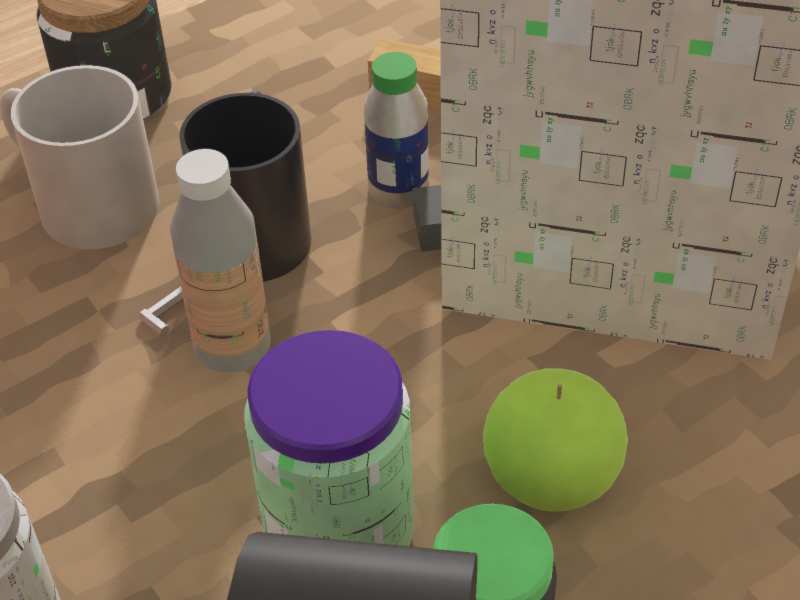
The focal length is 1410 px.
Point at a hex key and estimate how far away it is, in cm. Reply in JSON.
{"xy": [159, 310], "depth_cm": 93.4}
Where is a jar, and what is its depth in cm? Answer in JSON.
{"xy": [331, 440], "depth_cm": 69.7}
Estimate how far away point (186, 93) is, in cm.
110.0
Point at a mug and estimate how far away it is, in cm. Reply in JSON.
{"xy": [90, 173], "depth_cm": 93.4}
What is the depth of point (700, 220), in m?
0.83
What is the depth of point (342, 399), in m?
0.71
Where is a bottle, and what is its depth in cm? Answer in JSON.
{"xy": [218, 265], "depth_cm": 83.3}
